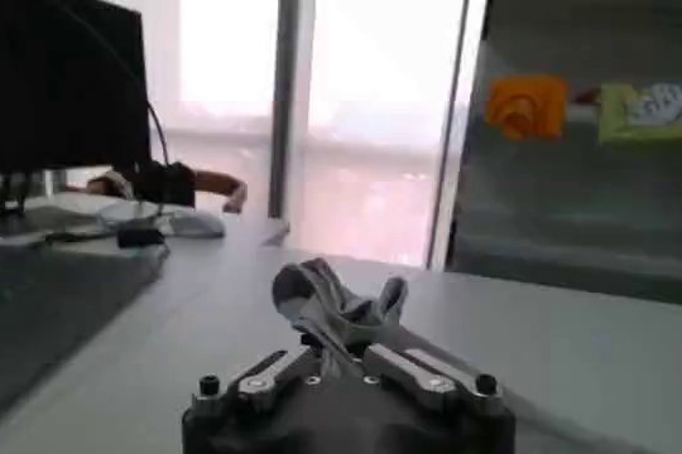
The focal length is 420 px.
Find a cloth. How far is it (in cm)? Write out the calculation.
Location: (528, 97)
Endpoints: (527, 76), (527, 138)
Apparent span = 138 - 76 = 62 px
True span ≈ 15.1 cm
Depth = focal length * true span / apparent span = 420 * 15.1 / 62 = 102.3 cm
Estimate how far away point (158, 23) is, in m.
1.863
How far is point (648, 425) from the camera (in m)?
0.324
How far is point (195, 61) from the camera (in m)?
1.864
